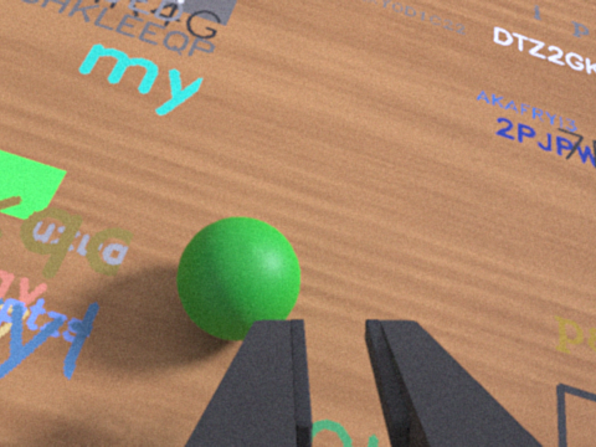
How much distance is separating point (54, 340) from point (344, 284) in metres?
0.066

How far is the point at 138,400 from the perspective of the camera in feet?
0.424

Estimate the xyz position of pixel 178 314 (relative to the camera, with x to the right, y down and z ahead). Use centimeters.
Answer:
(-2.6, 2.0, 14.2)

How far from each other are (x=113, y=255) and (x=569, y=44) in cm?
17.8

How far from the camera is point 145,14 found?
0.632 feet

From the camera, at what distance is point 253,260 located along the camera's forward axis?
0.125 meters

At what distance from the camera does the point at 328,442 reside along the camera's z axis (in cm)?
13.4

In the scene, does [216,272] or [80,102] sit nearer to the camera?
[216,272]

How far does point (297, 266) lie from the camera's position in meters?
0.133

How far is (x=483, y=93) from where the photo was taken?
21.0 centimetres

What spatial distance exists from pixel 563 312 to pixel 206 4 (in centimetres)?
13.3

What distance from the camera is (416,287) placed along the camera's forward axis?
0.530ft

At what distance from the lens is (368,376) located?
0.145 metres

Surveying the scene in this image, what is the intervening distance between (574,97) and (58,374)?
17.9cm

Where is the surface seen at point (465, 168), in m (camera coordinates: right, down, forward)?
(0.047, -0.015, 0.189)

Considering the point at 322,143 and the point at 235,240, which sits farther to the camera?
the point at 322,143
